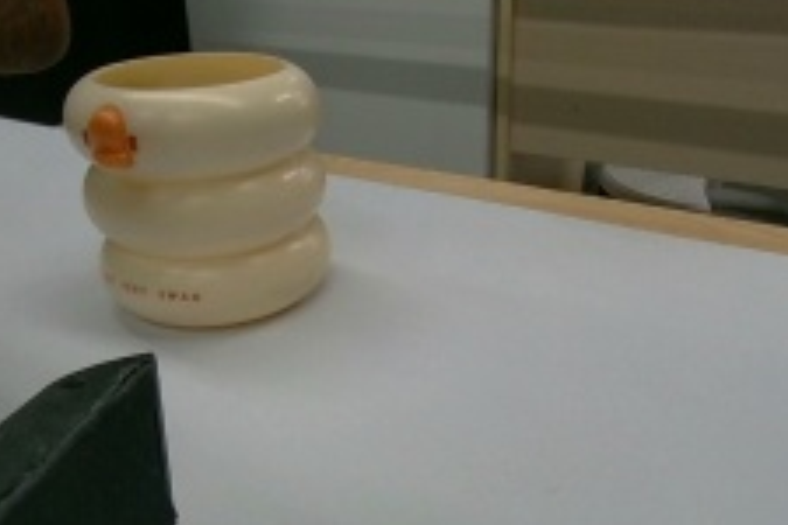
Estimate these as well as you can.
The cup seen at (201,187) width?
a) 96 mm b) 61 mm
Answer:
a)
